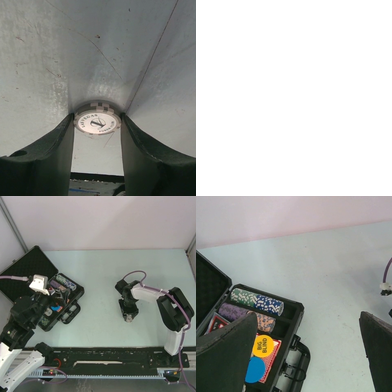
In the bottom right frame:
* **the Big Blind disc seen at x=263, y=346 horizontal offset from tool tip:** 10.2 cm left
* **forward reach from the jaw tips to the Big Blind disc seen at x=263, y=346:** 7.7 cm
